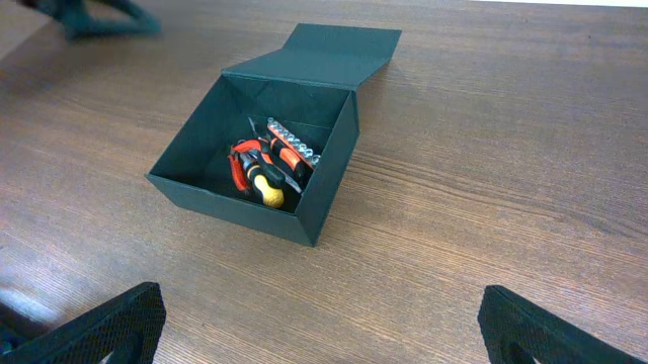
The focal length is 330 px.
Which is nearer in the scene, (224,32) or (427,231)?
(427,231)

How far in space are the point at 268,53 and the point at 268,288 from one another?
41.9 centimetres

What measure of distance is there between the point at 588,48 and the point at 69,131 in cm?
86.1

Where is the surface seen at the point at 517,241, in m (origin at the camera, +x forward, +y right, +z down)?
(0.352, 0.212, 0.065)

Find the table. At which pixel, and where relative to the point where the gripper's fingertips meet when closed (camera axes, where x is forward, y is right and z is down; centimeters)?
[486, 182], offset (30.0, 20.0, -3.3)

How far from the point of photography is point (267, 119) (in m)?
0.505

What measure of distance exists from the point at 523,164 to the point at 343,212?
22.9cm

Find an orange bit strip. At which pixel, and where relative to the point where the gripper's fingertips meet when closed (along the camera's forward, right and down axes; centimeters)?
(295,144), offset (35.3, -3.5, -8.5)

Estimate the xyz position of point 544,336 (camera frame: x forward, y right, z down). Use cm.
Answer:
(6.8, 4.7, 3.3)

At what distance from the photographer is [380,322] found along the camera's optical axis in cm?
33.1

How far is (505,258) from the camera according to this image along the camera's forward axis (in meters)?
0.344

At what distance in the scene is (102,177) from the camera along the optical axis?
1.653 ft

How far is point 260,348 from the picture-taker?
33.5 centimetres

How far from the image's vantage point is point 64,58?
2.362ft

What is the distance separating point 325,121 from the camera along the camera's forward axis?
0.467m

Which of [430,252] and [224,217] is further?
[224,217]

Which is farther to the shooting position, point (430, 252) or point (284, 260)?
point (284, 260)

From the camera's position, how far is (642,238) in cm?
33.3

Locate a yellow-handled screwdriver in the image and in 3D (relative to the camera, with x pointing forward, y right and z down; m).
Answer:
(268, 189), at (0.401, -0.064, 0.011)

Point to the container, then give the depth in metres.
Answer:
(329,172), 0.385 metres

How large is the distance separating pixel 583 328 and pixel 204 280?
1.278 ft
